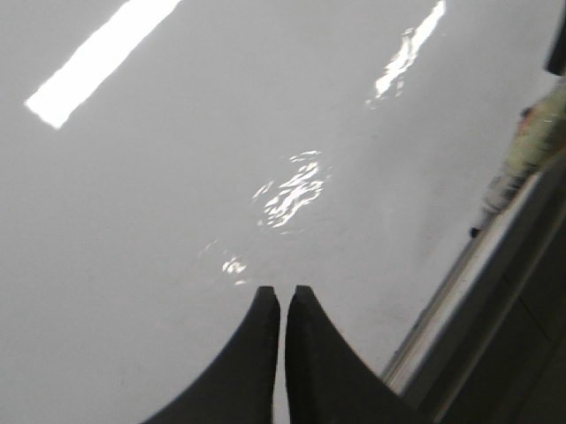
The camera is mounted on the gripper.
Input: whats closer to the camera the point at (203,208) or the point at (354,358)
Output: point at (354,358)
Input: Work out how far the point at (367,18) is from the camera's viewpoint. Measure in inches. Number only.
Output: 14.1
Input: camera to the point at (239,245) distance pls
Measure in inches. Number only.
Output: 12.3
